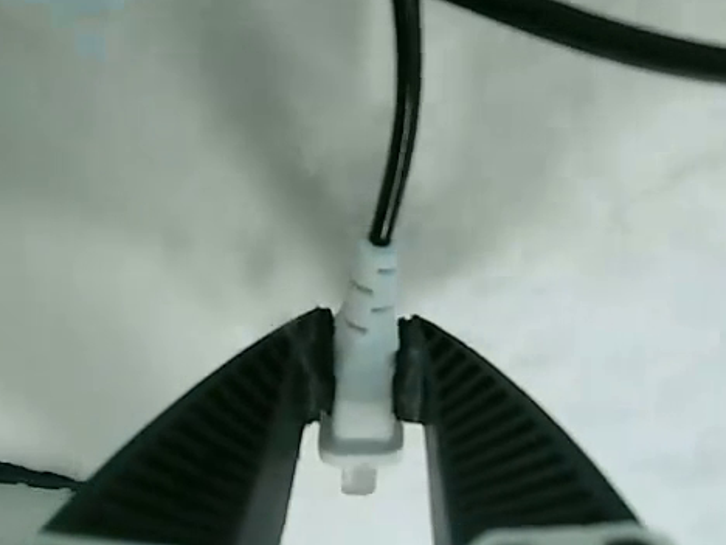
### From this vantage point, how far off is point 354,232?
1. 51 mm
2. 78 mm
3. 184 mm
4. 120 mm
4.

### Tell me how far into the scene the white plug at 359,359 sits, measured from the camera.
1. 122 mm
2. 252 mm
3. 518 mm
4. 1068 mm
1.

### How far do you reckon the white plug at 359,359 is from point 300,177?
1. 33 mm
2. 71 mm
1.

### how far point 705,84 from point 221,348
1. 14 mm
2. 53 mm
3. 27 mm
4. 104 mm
4.

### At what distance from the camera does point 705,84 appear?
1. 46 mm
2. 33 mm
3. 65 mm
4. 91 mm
4.

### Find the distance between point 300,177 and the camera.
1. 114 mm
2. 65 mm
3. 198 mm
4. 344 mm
1.

